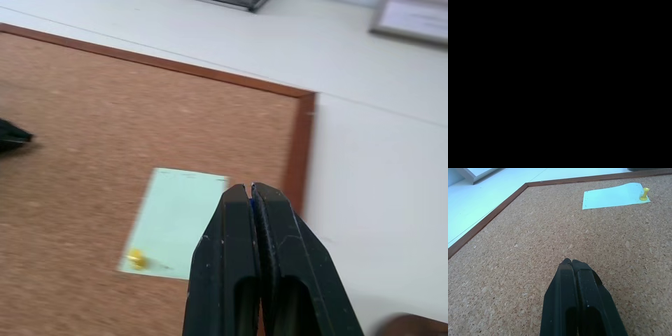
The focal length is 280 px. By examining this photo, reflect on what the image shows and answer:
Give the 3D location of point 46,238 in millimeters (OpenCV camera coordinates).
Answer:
(-98, 40, 154)

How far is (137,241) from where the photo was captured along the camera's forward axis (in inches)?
6.17

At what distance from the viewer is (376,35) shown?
0.462m

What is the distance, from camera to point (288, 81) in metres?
0.319

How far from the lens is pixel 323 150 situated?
9.40 inches

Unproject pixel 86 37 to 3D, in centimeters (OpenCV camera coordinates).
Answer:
(-17.4, -17.2, 35.5)

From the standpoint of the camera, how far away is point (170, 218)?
17.0 cm

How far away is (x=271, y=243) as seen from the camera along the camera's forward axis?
0.066 metres

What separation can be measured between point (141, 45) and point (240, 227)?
1.134 ft

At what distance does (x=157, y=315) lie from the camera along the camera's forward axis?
0.431 ft

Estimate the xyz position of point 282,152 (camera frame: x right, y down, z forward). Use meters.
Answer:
(0.050, -0.012, 0.219)

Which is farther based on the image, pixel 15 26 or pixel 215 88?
pixel 15 26

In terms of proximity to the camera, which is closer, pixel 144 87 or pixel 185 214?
pixel 185 214

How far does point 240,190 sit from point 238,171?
0.114 metres

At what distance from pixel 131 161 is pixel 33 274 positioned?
0.090 meters

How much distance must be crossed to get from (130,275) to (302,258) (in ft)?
0.363

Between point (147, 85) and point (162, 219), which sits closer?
point (162, 219)

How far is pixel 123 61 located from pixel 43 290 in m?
0.247

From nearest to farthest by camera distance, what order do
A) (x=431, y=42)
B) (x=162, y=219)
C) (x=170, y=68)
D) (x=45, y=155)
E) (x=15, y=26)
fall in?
(x=162, y=219) < (x=45, y=155) < (x=170, y=68) < (x=15, y=26) < (x=431, y=42)

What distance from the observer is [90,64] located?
0.294 m

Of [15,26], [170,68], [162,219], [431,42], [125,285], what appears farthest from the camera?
[431,42]

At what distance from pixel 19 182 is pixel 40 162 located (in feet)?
0.063

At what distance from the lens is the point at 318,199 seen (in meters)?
0.200
